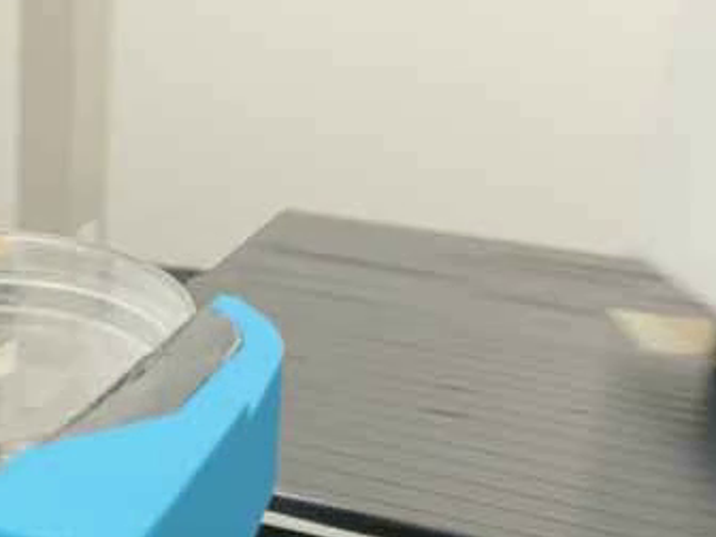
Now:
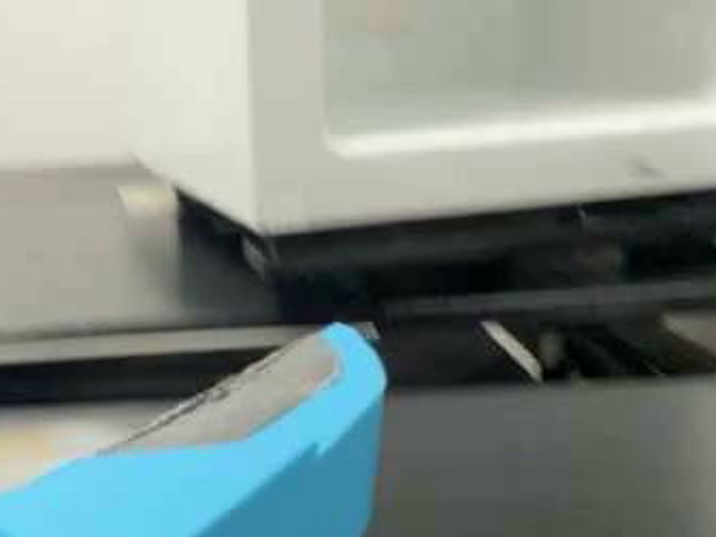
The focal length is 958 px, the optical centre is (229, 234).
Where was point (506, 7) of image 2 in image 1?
out of view
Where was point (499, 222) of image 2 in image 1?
out of view
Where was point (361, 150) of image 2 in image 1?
out of view
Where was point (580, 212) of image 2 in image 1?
out of view
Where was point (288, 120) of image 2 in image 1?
out of view
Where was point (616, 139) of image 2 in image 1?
out of view
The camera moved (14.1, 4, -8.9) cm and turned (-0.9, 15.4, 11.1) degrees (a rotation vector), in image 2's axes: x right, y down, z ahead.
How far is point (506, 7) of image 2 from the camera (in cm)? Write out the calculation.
Match in image 1: out of view, so can't triangulate
Depth by eye ≈ 60.6 cm
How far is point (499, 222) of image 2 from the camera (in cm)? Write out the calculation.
Match in image 1: out of view, so can't triangulate
Depth by eye ≈ 40.1 cm
